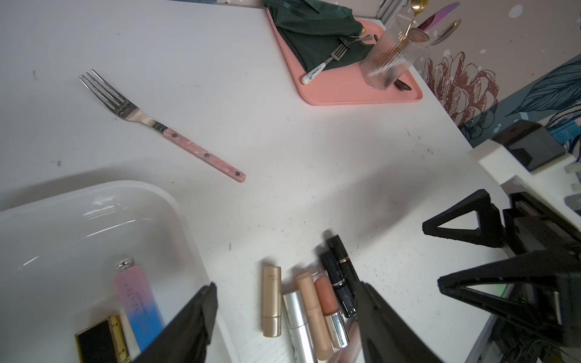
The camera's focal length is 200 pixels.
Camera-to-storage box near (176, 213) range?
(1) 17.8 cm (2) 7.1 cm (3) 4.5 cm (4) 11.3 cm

1

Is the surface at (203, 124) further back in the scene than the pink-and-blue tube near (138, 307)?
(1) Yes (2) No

1

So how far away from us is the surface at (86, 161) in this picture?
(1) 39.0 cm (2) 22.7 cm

2

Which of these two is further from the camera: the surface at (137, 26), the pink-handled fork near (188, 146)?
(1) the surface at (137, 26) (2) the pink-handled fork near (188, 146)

1

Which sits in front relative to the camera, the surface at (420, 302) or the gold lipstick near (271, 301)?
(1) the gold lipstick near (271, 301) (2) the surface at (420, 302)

1

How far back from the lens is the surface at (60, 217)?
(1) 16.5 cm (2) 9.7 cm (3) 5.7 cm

1

